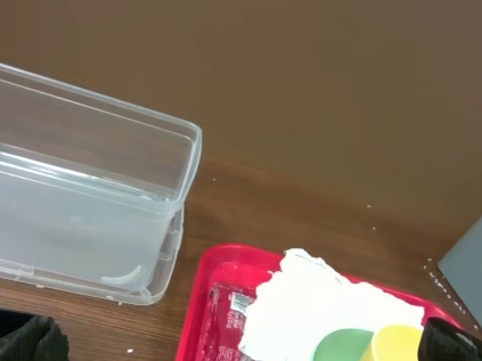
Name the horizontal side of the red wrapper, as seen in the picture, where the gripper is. right
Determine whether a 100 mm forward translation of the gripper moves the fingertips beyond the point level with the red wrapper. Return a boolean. false
